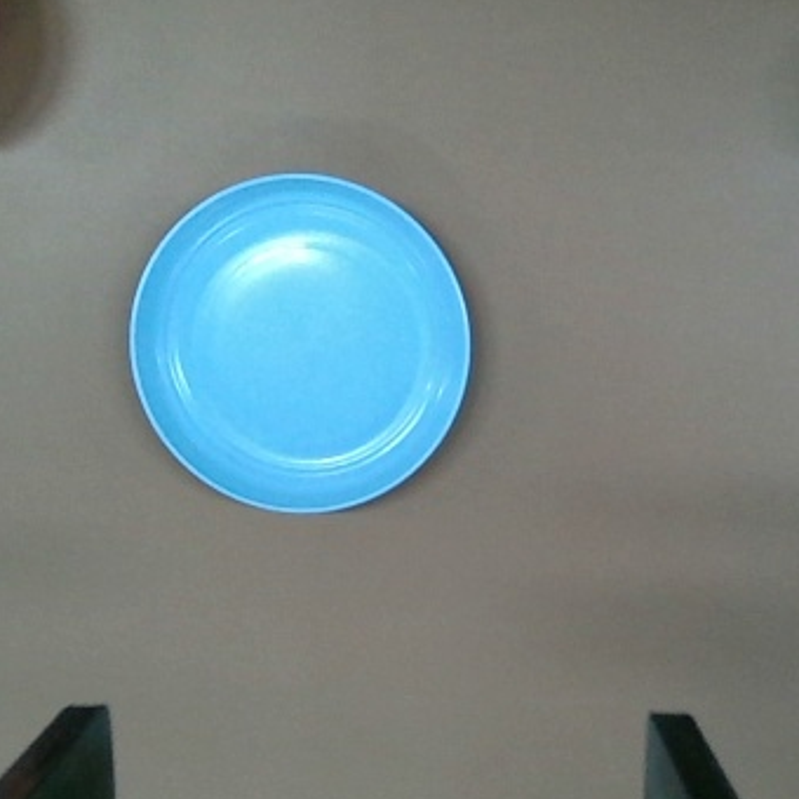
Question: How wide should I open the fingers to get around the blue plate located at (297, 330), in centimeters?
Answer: roughly 19.7 cm

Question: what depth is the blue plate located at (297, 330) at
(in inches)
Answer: roughly 21.4 in

